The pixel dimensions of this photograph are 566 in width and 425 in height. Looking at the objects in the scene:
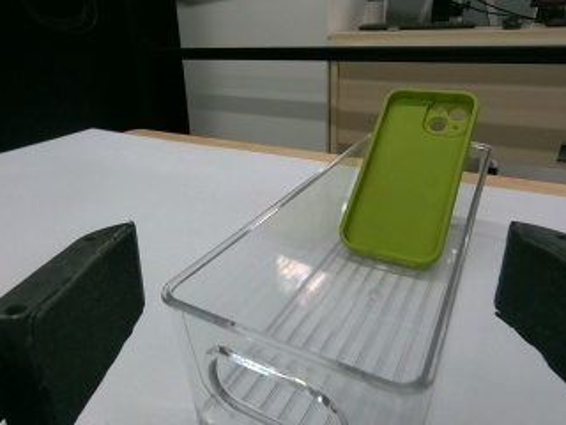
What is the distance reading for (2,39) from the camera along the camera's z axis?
124.1cm

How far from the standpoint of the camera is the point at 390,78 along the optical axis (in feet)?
4.62

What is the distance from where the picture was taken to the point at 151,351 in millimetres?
213

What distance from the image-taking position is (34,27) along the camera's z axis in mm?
1309

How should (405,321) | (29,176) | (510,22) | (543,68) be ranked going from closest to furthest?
(405,321)
(29,176)
(543,68)
(510,22)

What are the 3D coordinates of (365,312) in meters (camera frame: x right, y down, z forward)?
(0.050, 0.061, 0.233)

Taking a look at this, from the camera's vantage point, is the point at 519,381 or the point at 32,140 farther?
the point at 32,140

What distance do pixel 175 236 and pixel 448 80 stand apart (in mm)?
1276

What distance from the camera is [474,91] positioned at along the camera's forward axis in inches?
50.69

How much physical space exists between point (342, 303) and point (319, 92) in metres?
1.41

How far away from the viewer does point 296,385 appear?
0.12 metres

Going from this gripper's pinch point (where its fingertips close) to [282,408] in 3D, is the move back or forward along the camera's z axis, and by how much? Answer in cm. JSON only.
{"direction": "forward", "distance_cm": 6.5}

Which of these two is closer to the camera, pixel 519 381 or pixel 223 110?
pixel 519 381

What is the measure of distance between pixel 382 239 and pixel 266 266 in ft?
0.37

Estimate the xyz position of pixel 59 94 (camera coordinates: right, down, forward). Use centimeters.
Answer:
(-82.0, -43.2, 140.5)

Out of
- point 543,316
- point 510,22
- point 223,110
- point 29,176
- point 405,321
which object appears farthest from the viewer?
point 223,110

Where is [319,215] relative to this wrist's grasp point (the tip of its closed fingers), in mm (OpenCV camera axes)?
(15, -5, 151)

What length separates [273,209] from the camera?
0.21 metres

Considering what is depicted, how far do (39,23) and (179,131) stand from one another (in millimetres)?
618

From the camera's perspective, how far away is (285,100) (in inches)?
63.86

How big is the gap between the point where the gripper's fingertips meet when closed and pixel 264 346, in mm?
39

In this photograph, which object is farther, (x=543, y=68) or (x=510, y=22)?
(x=510, y=22)

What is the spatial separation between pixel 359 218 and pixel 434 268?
0.07m

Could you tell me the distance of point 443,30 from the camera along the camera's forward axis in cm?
134.3

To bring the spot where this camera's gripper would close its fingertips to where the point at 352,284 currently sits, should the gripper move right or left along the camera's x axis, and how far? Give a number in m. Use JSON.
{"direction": "right", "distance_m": 0.038}

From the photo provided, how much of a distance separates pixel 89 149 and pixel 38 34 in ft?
3.44

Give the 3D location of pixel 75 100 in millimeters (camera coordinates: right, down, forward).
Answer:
(-787, -426, 1452)
